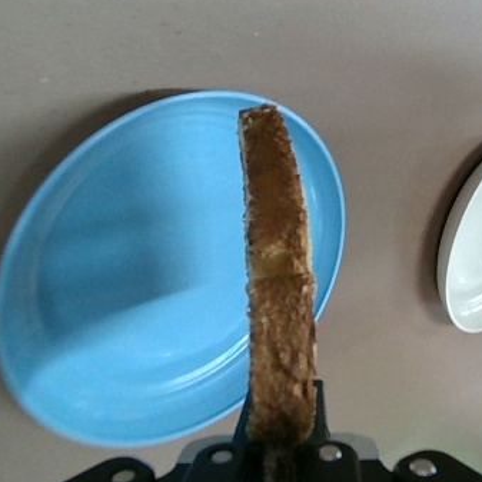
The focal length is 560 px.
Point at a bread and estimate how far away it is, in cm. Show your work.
Position in the image: (279, 253)
Edges: (274, 106), (284, 445)
Span in the image = sqrt((284 - 274)^2 + (445 - 106)^2) = 339 px
Real span: about 9.2 cm
Depth = focal length * real span / span in the image = 560 * 9.2 / 339 = 15.2 cm
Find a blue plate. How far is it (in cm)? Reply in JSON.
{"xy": [120, 325], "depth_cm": 28.6}
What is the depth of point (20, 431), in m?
0.279
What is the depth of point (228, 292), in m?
0.328
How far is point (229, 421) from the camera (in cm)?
37.5
